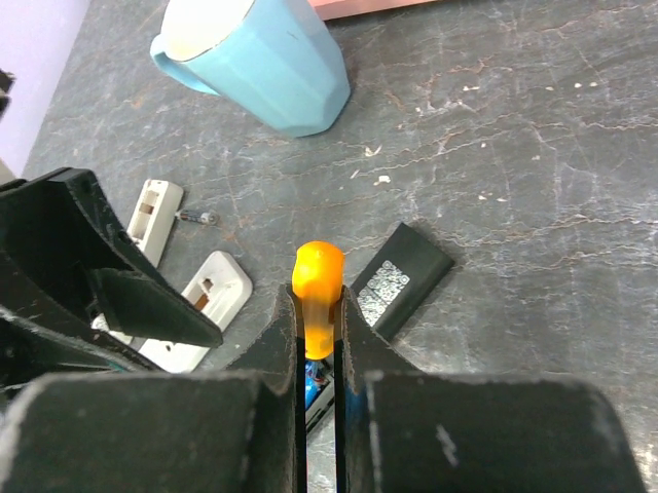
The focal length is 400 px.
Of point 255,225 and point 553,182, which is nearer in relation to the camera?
point 553,182

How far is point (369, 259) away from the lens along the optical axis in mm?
251

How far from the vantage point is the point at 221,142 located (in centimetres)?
36.1

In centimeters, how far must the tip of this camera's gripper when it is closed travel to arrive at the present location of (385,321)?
8.0

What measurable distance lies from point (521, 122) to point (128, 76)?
47.2cm

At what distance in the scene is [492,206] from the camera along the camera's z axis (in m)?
0.220

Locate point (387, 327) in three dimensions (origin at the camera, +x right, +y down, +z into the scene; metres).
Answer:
(0.033, 0.044, 0.219)

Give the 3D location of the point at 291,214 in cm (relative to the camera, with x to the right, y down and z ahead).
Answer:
(-2.6, -2.4, 29.4)

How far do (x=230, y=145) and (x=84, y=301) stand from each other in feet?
0.588

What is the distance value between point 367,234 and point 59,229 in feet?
0.572

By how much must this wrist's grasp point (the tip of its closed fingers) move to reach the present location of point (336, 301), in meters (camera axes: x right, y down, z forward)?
(0.005, -0.001, -0.021)

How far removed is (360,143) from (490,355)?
0.528 ft

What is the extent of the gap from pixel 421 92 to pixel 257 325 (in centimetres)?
19.3

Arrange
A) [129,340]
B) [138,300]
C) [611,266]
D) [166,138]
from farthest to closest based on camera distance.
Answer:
[166,138] > [129,340] > [138,300] > [611,266]

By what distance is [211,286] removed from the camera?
29.2 cm

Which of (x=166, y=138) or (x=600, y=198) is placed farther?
(x=166, y=138)

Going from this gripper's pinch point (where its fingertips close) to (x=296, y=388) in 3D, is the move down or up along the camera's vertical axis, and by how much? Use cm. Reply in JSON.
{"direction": "down", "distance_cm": 1.7}

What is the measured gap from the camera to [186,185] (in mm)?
371

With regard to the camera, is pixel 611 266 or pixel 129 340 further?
pixel 129 340

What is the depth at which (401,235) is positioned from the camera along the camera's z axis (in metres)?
0.229

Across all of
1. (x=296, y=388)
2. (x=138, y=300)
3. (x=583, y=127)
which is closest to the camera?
(x=296, y=388)

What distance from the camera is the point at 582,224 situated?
195 millimetres

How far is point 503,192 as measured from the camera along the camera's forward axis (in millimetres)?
219

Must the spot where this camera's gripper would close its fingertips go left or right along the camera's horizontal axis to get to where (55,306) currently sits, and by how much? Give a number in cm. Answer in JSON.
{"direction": "left", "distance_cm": 11.9}

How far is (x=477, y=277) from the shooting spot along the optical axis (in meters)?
0.214

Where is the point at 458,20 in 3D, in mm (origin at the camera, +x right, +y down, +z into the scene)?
(87, -152, 266)

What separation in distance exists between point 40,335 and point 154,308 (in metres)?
0.065
